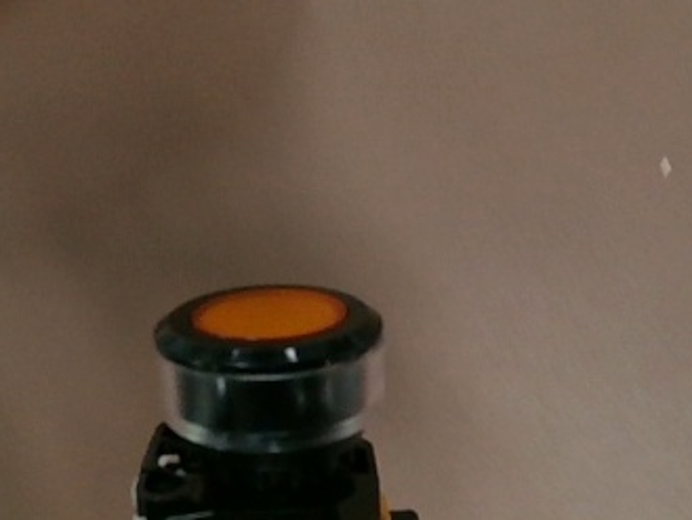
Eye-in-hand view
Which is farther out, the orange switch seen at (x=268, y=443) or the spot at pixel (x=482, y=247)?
The spot at pixel (x=482, y=247), I'd say.

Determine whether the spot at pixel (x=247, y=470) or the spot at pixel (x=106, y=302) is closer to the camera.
That would be the spot at pixel (x=247, y=470).

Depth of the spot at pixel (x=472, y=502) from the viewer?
Around 31.6 cm.

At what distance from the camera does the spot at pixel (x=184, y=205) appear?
Roughly 33.7 cm.

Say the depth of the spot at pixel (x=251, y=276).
Depth: 33.2 cm.

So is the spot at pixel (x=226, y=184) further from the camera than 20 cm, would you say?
Yes.

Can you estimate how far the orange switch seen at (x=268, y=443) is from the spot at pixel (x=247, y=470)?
About 0.6 cm, straight-line.

